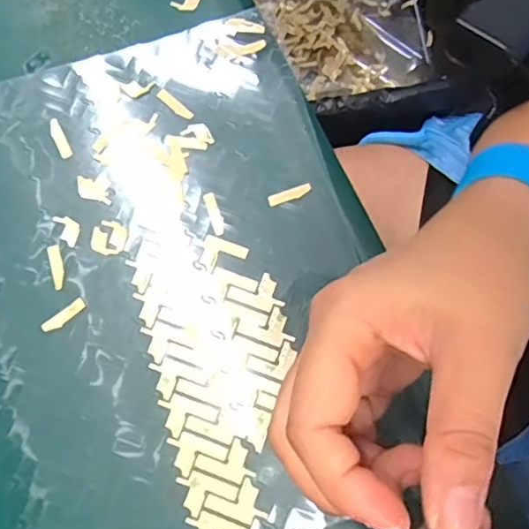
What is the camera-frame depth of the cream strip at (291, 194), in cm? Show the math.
Edges: (268, 202), (311, 188)
Real size across the line of sight ~ 2.2 cm
Size in pixels = sqrt((311 - 268)**2 + (202 - 188)**2) = 45 px
Focal length ~ 580 px
Depth = focal length * real size / size in pixels = 580 * 2.2 / 45 = 28.4 cm
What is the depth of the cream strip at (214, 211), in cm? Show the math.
Edges: (207, 193), (221, 235)
Real size across the line of sight ~ 2.2 cm
Size in pixels = sqrt((221 - 207)**2 + (235 - 193)**2) = 44 px
Depth = focal length * real size / size in pixels = 580 * 2.2 / 44 = 29.0 cm
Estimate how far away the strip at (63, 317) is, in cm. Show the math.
Edges: (43, 332), (85, 301)
Real size across the line of sight ~ 2.4 cm
Size in pixels = sqrt((85 - 43)**2 + (332 - 301)**2) = 52 px
Depth = focal length * real size / size in pixels = 580 * 2.4 / 52 = 26.8 cm
